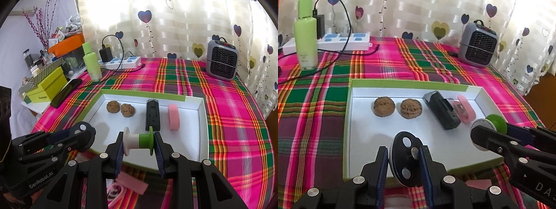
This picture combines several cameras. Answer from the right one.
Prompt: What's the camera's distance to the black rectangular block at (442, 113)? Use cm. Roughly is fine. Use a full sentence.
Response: From where the picture was taken, the black rectangular block at (442, 113) is about 22 cm away.

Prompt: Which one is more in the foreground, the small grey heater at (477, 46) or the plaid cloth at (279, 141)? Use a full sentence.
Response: From the camera's viewpoint, the closer of the small grey heater at (477, 46) and the plaid cloth at (279, 141) is the plaid cloth.

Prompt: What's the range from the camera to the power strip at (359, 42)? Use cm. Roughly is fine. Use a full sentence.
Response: From the viewpoint of this photo, the power strip at (359, 42) is 35 cm away.

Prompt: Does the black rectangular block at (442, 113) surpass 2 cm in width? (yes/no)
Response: yes

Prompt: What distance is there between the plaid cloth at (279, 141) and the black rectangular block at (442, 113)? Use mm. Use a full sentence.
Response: In the real scene, the plaid cloth at (279, 141) and the black rectangular block at (442, 113) are separated by 237 mm, point to point.

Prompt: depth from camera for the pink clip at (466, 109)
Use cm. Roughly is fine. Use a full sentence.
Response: The range from the camera to the pink clip at (466, 109) is 23 cm.

